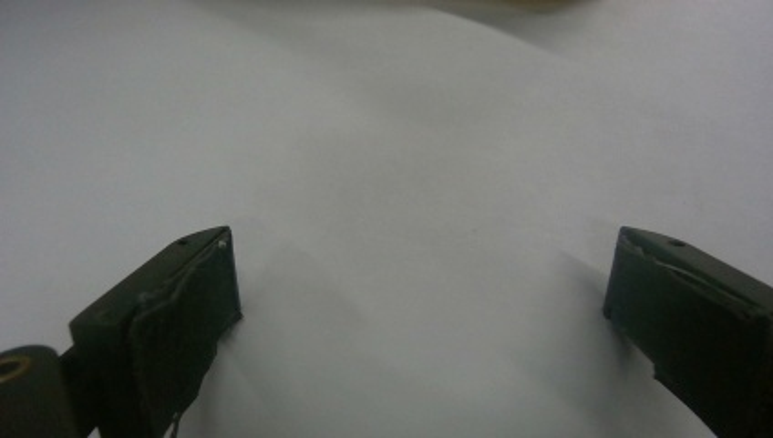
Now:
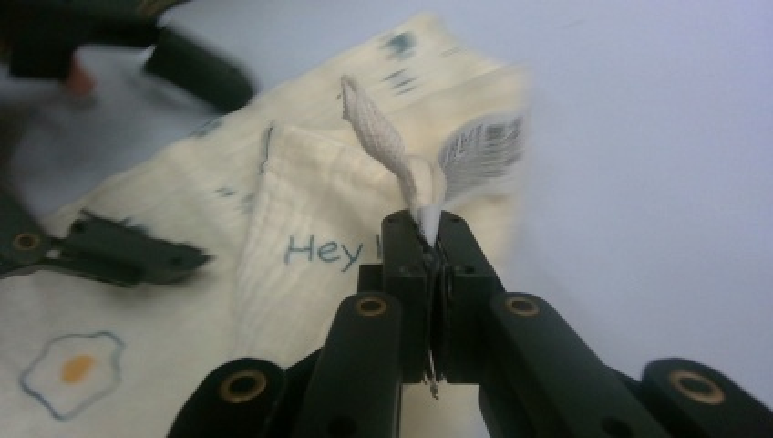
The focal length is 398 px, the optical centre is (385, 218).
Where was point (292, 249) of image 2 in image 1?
out of view
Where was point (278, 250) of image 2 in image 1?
out of view
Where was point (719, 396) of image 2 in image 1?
on the gripper
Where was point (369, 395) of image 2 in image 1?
on the gripper
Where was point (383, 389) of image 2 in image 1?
on the gripper
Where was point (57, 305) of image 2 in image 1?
out of view
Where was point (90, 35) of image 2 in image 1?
moved
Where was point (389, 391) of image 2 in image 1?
on the gripper
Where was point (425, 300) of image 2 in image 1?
on the gripper
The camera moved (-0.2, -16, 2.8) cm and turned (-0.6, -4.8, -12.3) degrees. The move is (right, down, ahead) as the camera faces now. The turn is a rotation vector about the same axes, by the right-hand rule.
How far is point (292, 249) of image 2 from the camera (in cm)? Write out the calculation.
Same point in image 1: out of view, so can't triangulate
Estimated depth: about 13.1 cm
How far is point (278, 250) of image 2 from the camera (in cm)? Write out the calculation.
Same point in image 1: out of view, so can't triangulate
Estimated depth: about 13.1 cm
